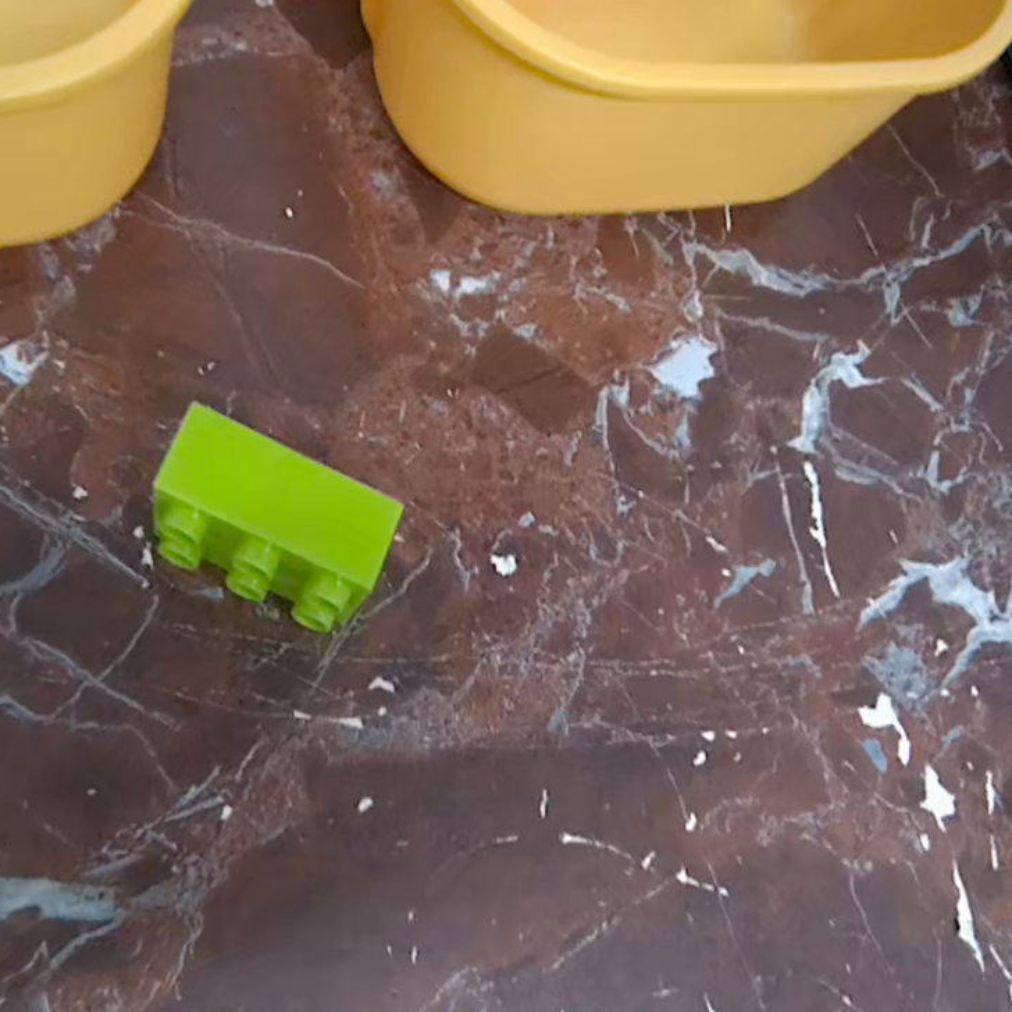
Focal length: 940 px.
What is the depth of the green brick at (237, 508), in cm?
18.6
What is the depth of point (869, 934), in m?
0.230
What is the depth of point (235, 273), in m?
0.235
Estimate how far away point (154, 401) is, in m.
0.223
